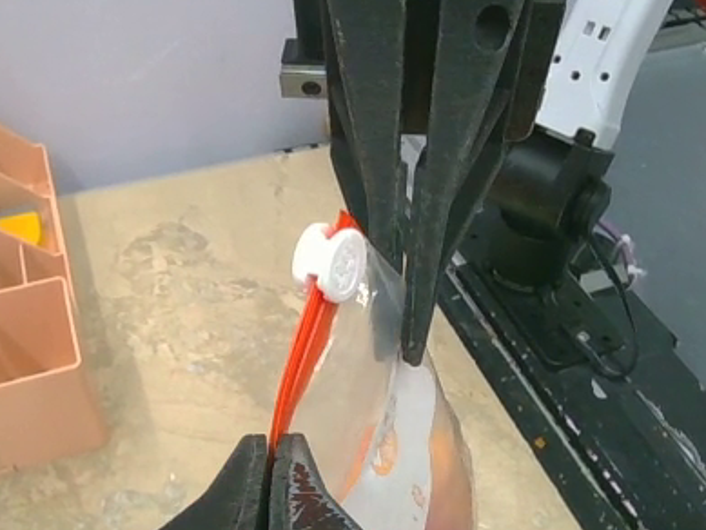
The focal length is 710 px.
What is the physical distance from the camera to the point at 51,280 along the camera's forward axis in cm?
46.6

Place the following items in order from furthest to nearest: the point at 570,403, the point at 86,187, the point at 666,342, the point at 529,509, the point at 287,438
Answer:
the point at 86,187
the point at 666,342
the point at 570,403
the point at 529,509
the point at 287,438

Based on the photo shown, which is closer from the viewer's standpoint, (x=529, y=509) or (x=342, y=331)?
(x=342, y=331)

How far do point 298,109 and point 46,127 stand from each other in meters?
0.258

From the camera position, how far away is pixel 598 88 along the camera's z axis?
480 millimetres

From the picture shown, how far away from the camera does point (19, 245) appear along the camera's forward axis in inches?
20.68

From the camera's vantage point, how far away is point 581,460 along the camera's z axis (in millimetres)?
491

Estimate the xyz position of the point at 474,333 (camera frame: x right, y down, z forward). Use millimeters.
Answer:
(98, 56, 576)

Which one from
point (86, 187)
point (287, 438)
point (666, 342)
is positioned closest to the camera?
point (287, 438)

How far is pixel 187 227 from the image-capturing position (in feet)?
2.138

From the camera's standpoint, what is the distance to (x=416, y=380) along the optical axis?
187 millimetres

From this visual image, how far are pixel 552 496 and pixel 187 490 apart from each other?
0.803 feet

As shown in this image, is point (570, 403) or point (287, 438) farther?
point (570, 403)

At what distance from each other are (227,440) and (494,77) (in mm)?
381

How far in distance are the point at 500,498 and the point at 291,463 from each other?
38.1cm

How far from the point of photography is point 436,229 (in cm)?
17.0

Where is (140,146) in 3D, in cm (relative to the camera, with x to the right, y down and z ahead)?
(-21.9, -12.1, 72.8)

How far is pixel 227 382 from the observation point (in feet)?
1.718

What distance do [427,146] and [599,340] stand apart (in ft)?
1.443

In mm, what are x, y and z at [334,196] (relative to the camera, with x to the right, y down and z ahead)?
(-19, -65, 695)

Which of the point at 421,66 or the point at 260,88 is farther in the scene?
the point at 260,88

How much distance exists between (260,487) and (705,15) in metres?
1.089

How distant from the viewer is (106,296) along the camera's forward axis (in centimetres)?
58.2
